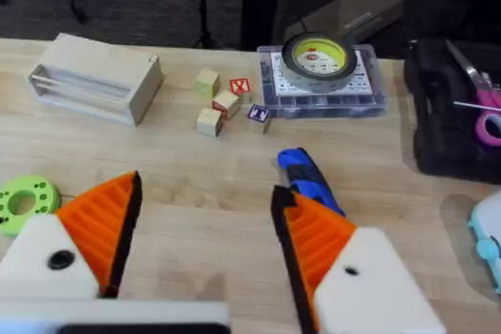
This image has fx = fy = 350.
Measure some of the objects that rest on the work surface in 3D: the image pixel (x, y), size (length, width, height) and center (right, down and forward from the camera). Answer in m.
1. small wooden block: [210, 121], [0.034, 0.032, 0.031], [-0.061, -0.065, 0.536] m
2. small wooden block: [259, 118], [0.034, 0.031, 0.031], [0.012, -0.069, 0.546] m
3. clear plastic organizer box: [374, 104], [0.189, 0.137, 0.035], [0.108, -0.135, 0.593] m
4. small wooden block: [227, 102], [0.035, 0.032, 0.032], [-0.038, -0.093, 0.555] m
5. white wooden box: [75, 73], [0.189, 0.111, 0.054], [-0.246, -0.141, 0.549] m
6. small wooden block: [240, 87], [0.032, 0.030, 0.031], [-0.018, -0.120, 0.573] m
7. small wooden block: [207, 83], [0.036, 0.033, 0.031], [-0.069, -0.135, 0.577] m

